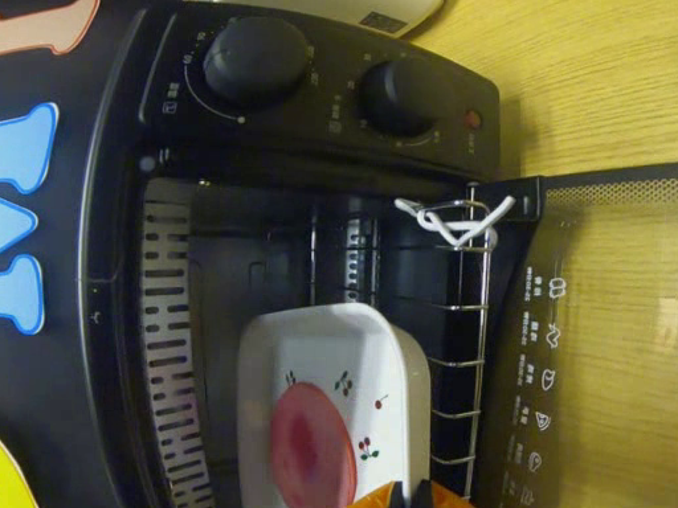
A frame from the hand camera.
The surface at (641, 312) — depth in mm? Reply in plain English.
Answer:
From the viewpoint of this photo, the surface at (641, 312) is 134 millimetres away.
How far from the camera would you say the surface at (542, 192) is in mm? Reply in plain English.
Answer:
The z-distance from the camera to the surface at (542, 192) is 161 millimetres.
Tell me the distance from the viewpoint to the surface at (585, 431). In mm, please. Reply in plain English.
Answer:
The distance from the camera to the surface at (585, 431) is 144 millimetres.
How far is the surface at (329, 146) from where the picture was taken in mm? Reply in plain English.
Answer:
In this image, the depth of the surface at (329, 146) is roughly 154 millimetres.
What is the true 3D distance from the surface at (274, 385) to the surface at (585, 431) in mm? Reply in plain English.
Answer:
A straight line from the surface at (274, 385) to the surface at (585, 431) would be 163 millimetres long.
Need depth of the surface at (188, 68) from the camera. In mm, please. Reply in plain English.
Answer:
The distance between the camera and the surface at (188, 68) comes out to 129 millimetres.
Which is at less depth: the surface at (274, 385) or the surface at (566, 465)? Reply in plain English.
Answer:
Between the surface at (274, 385) and the surface at (566, 465), the one that comes first in depth is the surface at (566, 465).
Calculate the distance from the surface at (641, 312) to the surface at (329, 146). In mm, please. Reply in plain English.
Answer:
A string stretched from the surface at (641, 312) to the surface at (329, 146) would measure 141 millimetres.
